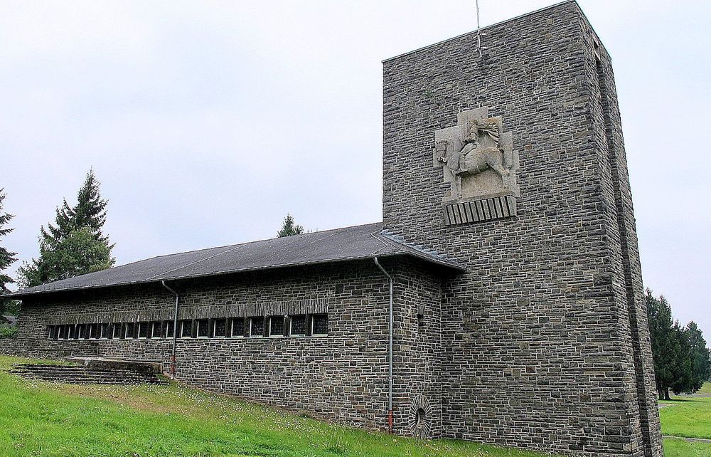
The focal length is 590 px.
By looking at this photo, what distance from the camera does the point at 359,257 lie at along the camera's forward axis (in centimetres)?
1395

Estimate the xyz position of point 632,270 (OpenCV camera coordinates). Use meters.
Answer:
(7.18, 1.10, 15.22)

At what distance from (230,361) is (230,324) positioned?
3.57 ft

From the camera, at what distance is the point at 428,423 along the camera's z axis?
14.4 m

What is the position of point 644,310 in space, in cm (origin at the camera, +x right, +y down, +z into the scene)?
(783, 222, 1590)

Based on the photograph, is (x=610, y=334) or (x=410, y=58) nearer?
(x=610, y=334)

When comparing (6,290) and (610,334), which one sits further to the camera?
(6,290)

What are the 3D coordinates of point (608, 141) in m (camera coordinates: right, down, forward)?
(6.87, -2.36, 15.92)

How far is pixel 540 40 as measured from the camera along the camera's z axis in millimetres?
15734

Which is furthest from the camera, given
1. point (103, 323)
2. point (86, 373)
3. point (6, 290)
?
point (6, 290)

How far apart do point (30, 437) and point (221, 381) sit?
8.04 metres

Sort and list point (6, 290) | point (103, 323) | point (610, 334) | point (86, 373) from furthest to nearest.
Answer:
point (6, 290) → point (103, 323) → point (86, 373) → point (610, 334)

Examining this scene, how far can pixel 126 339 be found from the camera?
19.0 m

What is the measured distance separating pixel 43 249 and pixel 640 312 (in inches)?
1559

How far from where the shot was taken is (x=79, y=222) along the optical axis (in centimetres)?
4441

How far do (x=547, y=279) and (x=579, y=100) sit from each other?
4.63 m

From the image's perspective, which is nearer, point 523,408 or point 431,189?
point 523,408

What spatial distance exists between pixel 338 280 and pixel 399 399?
132 inches

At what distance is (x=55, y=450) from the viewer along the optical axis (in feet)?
26.6

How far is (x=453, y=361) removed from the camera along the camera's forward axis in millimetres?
15195

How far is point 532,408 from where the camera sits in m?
13.9

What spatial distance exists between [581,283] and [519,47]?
6.66m

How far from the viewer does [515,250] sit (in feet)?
48.9
